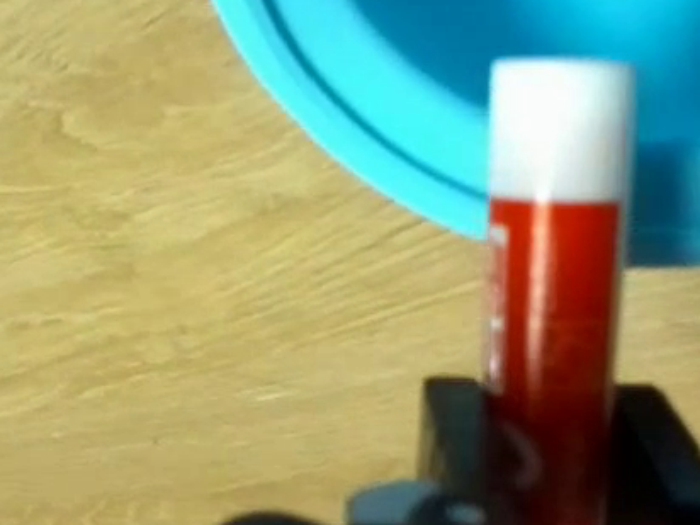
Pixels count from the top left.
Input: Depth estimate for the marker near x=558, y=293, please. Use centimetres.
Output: 15.0 centimetres
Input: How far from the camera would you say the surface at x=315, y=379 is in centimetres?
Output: 35.9 centimetres
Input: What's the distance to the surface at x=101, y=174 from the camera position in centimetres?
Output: 32.1 centimetres
